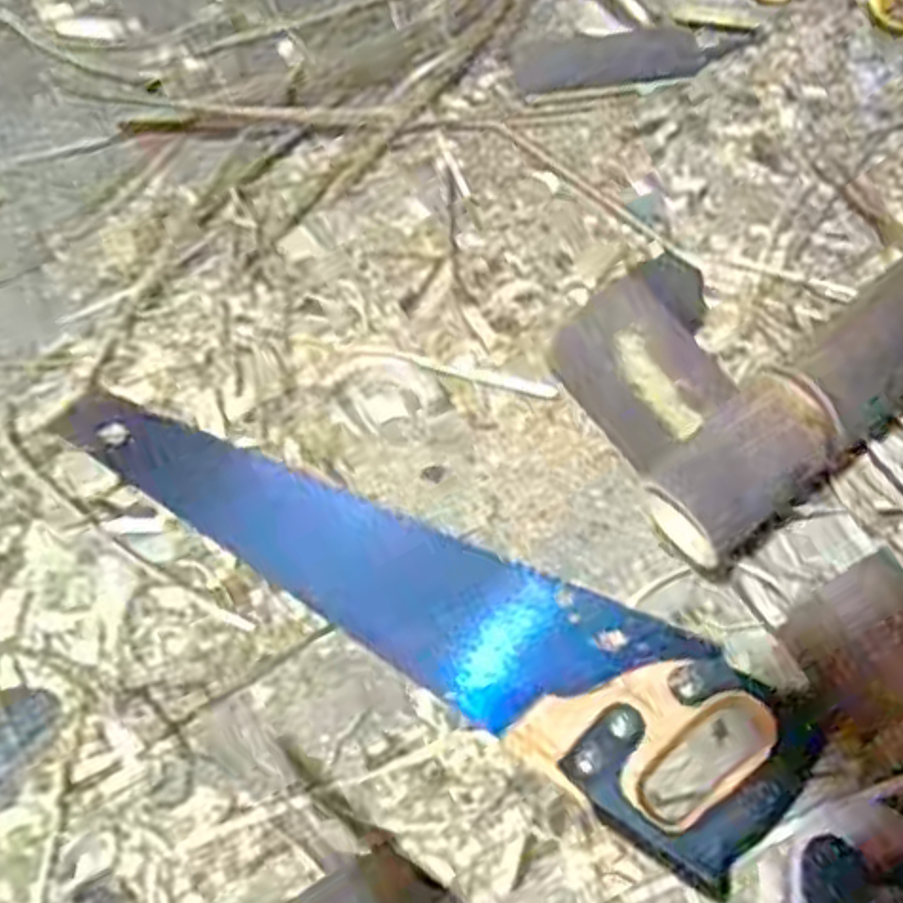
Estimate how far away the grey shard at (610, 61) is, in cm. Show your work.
Edge pixels: (513, 71), (705, 51)
Physical size ≈ 14.1 cm
Apparent size = √((705 − 513)² + (71 − 51)²) = 193 px
Focal length ≈ 1120 px
Depth = focal length × physical size / apparent size = 1120 × 14.1 / 193 = 81.8 cm
